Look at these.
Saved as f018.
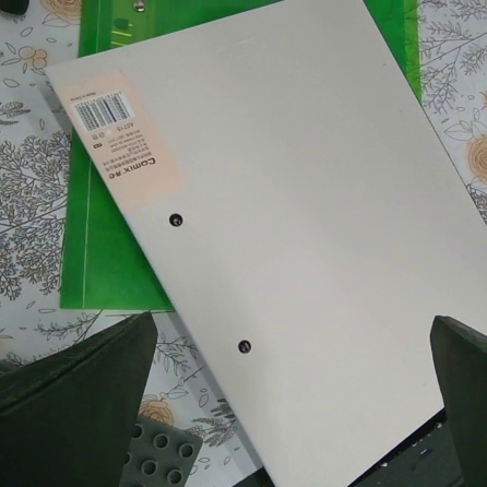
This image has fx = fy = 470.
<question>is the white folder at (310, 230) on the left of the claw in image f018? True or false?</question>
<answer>false</answer>
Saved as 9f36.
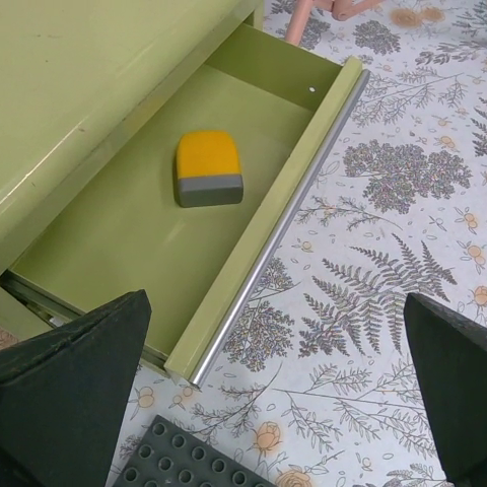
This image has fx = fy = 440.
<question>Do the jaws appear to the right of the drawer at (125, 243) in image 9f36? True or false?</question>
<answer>true</answer>
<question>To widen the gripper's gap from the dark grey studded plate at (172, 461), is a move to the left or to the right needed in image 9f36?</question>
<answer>right</answer>
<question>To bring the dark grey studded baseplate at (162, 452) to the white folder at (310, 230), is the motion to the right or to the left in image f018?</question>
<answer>right</answer>
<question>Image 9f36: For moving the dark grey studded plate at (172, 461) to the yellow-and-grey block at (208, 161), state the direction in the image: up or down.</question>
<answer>up</answer>
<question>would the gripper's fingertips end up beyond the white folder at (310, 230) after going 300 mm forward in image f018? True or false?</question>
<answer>true</answer>
